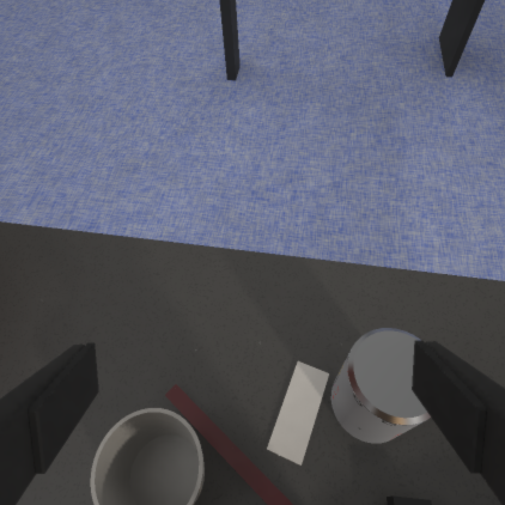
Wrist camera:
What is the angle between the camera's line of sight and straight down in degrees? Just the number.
31

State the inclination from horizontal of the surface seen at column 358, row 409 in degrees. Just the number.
90

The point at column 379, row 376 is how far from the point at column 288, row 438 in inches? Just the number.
5.1

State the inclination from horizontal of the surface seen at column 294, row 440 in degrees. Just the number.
0

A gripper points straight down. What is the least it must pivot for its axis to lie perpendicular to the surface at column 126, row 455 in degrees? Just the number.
83

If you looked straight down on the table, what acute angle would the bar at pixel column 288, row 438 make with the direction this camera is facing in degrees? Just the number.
26

